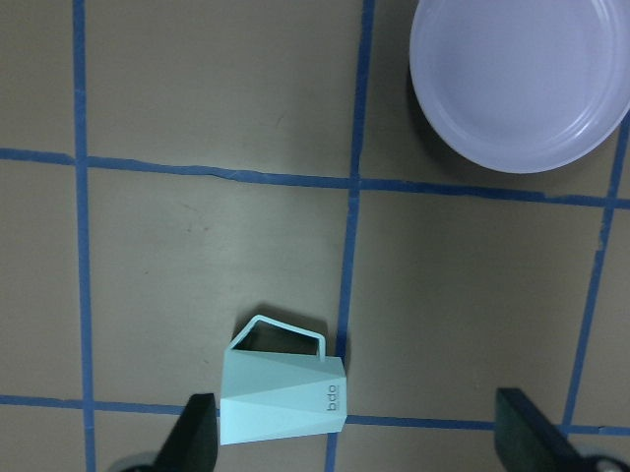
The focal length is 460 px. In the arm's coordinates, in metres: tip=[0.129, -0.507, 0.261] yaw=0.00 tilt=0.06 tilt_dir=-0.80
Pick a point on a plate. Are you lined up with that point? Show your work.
Plate: pixel (522, 83)
Where the gripper would land: (320, 254)
Offset right in the picture ≈ 0.179 m
Offset up in the picture ≈ 0.149 m
Picture right, in the arm's axes = (cos(yaw), sin(yaw)) = (cos(0.00), sin(0.00)) = (1.000, 0.000)
Picture up, in the arm's axes = (-sin(yaw), cos(yaw)) = (0.000, 1.000)
Move = offset right * picture right + offset up * picture up = 0.179 * (1.000, 0.000) + 0.149 * (0.000, 1.000) = (0.179, 0.149) m
Goal = tip + move = (0.129, -0.507) + (0.179, 0.149) = (0.308, -0.358) m
Length of the move = sqrt(0.179^2 + 0.149^2) = 0.233 m
Lined up (within 0.02 m)? 0.233 >= 0.02, so no
